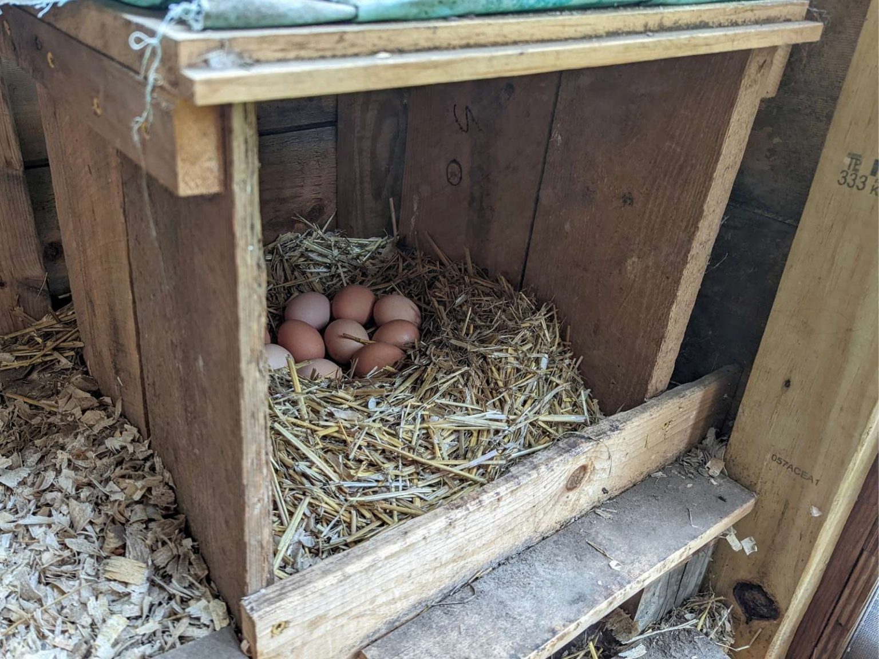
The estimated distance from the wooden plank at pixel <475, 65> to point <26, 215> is 550 millimeters.
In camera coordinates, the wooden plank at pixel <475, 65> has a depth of 856 millimeters.
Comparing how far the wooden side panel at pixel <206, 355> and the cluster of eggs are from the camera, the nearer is the wooden side panel.
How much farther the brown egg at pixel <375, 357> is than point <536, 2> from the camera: 347 millimeters.
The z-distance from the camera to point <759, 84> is 1105 millimeters.
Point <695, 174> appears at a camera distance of 1138 millimeters.
